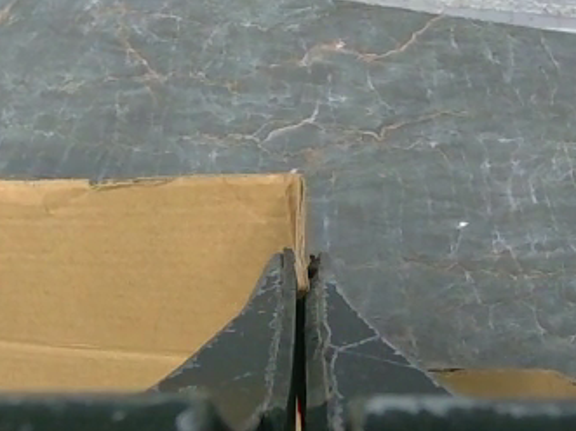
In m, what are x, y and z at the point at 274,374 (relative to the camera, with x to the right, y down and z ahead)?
(-0.002, 0.019, 0.084)

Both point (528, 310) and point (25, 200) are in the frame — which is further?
point (528, 310)

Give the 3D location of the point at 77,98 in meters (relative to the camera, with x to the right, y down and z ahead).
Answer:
(-0.151, -0.085, 0.492)

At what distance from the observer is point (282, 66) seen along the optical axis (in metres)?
0.475

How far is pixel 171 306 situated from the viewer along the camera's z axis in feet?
0.666

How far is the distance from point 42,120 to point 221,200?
1.140 ft

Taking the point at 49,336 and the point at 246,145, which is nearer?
the point at 49,336

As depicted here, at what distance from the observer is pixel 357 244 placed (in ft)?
1.324

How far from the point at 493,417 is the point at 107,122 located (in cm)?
47.0

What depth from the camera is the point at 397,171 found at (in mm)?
422

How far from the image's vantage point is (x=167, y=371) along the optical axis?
0.214m

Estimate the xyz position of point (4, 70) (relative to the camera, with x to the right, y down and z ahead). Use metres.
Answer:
(-0.215, -0.110, 0.517)

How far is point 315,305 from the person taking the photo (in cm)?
11.1

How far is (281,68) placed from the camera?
1.559 ft

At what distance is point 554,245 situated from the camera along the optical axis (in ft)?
1.256

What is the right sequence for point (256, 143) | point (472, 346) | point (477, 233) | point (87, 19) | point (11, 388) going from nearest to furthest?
1. point (11, 388)
2. point (472, 346)
3. point (477, 233)
4. point (256, 143)
5. point (87, 19)

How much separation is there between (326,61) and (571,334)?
240mm

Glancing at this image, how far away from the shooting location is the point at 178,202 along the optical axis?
18.8 centimetres

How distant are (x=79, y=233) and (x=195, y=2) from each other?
0.359m

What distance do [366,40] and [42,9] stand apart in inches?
10.36

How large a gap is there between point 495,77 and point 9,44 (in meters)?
0.366

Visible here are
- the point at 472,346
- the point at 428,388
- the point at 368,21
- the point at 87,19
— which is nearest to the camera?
the point at 428,388

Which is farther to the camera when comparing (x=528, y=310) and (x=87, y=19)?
(x=87, y=19)
